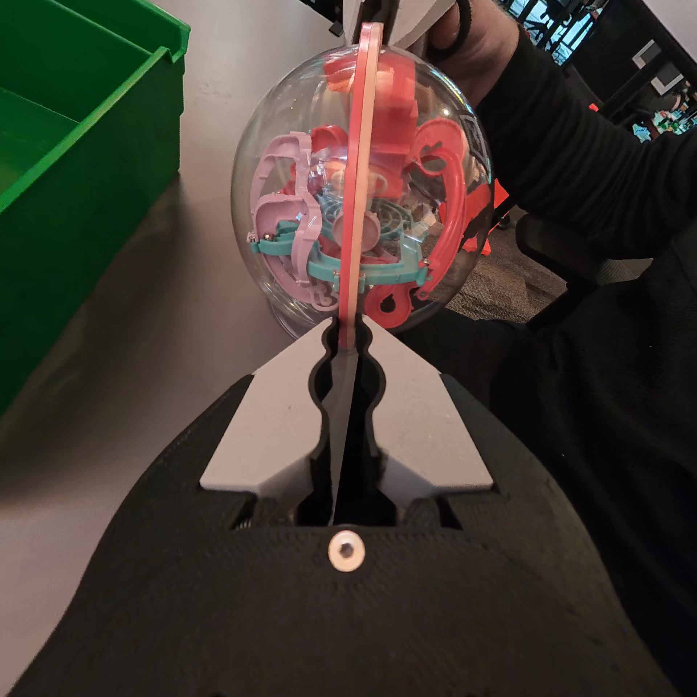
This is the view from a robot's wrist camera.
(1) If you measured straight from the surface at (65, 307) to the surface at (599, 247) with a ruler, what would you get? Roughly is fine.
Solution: Roughly 21 inches in a straight line.
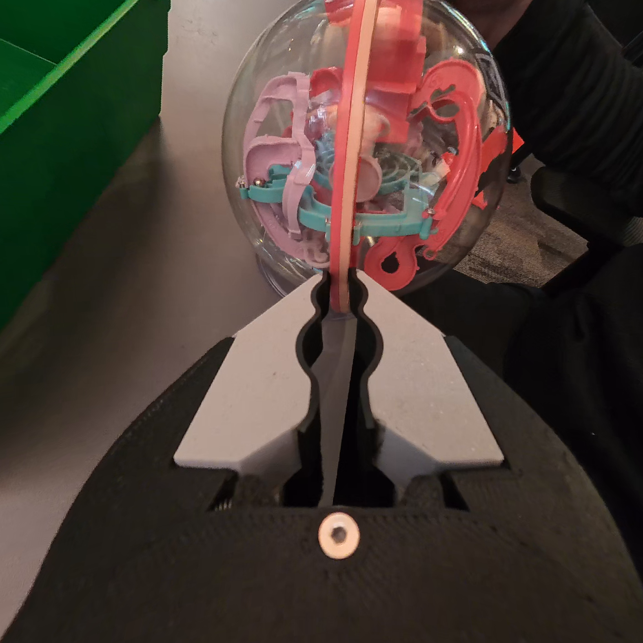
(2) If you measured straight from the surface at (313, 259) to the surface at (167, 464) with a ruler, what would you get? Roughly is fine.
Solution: Roughly 4 inches in a straight line.
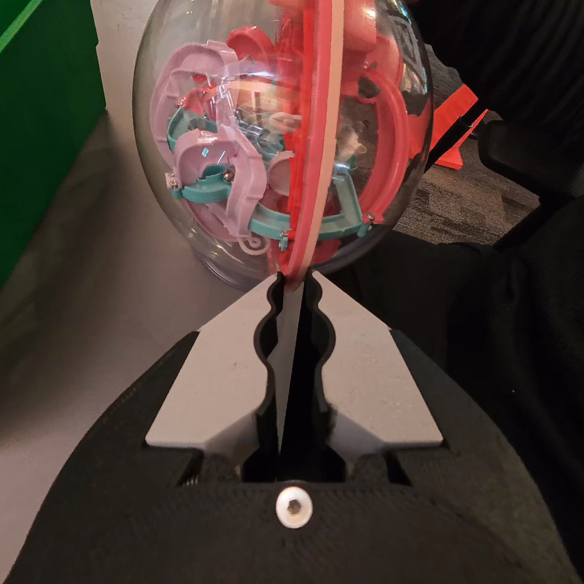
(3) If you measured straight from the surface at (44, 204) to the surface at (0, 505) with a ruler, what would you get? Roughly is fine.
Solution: Roughly 7 inches in a straight line.
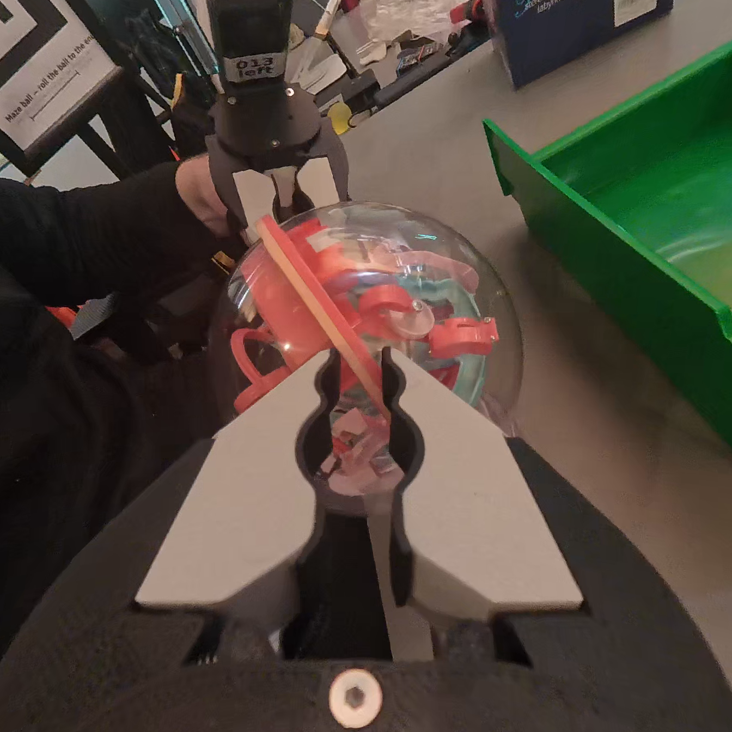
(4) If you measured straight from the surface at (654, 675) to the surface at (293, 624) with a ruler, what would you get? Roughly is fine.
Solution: Roughly 10 inches in a straight line.
